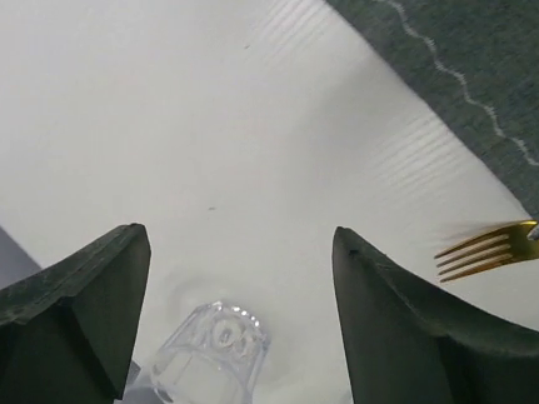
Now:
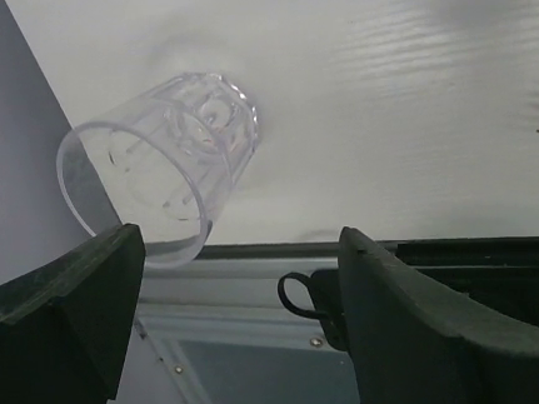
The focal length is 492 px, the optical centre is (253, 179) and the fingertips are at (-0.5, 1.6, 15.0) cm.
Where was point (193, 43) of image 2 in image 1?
[195, 285]
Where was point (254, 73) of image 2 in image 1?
[245, 294]
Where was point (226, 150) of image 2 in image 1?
[243, 356]
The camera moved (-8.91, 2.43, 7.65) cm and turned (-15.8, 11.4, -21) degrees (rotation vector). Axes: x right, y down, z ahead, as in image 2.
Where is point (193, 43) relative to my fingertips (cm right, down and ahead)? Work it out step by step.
Same point in image 1: (195, 285)
Lens distortion: small
With the camera's turn undone = (195, 285) rotated by (15.8, -11.4, 21) degrees = (84, 105)
Shift in x = 84 - 193 = -109 px
Pixels from centre = 84 - 253 = -169 px
Depth = (focal length * move right - pixels from centre * move ahead) / shift = (492 * (-8.91) - (-169) * 7.65) / (-109) = (-4383.72 - (-1292.85)) / (-109) = -3090.87 / (-109) = 28.4 cm
Right of the camera = (x - centre x) * depth / focal length = (193 - 253) * 28.4 / 492 = -3.5 cm
Down from the camera = (y - centre y) * depth / focal length = (43 - 179) * 28.4 / 492 = -7.9 cm
From the fingertips = (right, down, depth) - fingertips = (-3.5, -7.9, 28.4) - (-0.5, 1.6, 15.0) = (-3.0, -9.5, 13.4) cm
Between the fingers? no
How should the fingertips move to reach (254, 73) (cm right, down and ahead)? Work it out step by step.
Same point in image 1: (245, 294)
Lens distortion: small
With the camera's turn undone = (245, 294) rotated by (15.8, -11.4, 21) degrees = (132, 132)
Shift in x = 132 - 254 = -122 px
Pixels from centre = 132 - 253 = -121 px
Depth = (focal length * move right - pixels from centre * move ahead) / shift = (492 * (-8.91) - (-121) * 7.65) / (-122) = (-4383.72 - (-925.65)) / (-122) = -3458.07 / (-122) = 28.3 cm
Right of the camera = (x - centre x) * depth / focal length = (254 - 253) * 28.3 / 492 = 0.1 cm
Down from the camera = (y - centre y) * depth / focal length = (73 - 179) * 28.3 / 492 = -6.1 cm
From the fingertips = (right, down, depth) - fingertips = (0.1, -6.1, 28.3) - (-0.5, 1.6, 15.0) = (0.6, -7.7, 13.3) cm
Between the fingers? no
